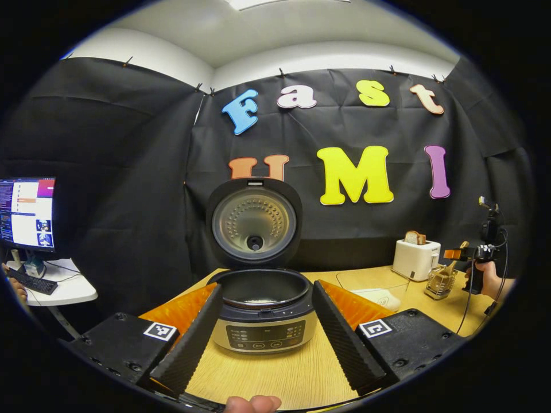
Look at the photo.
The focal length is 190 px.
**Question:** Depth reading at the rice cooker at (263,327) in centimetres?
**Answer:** 19.9 centimeters

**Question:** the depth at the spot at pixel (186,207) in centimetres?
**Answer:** 93.7 centimeters

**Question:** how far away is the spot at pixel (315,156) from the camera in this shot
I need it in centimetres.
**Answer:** 78.4 centimeters

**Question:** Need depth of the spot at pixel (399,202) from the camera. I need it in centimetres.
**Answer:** 65.0 centimeters

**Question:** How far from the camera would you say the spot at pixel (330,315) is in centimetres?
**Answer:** 9.4 centimeters

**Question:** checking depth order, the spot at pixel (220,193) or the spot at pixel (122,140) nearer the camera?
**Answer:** the spot at pixel (220,193)

